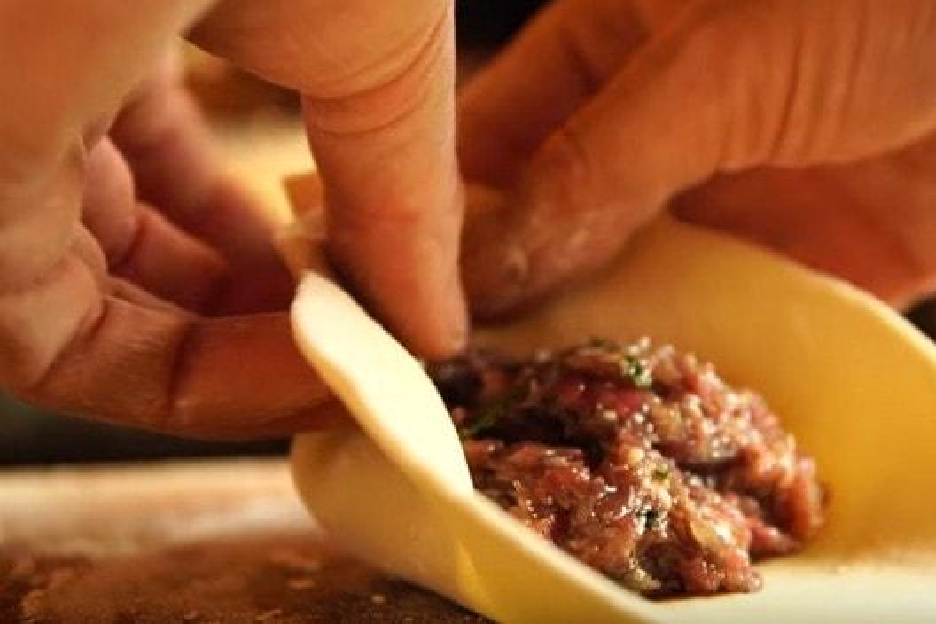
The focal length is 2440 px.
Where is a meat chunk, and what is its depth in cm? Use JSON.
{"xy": [635, 463], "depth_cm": 29.0}
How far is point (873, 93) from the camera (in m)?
0.334
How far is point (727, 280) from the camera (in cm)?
33.6
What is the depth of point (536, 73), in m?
0.349
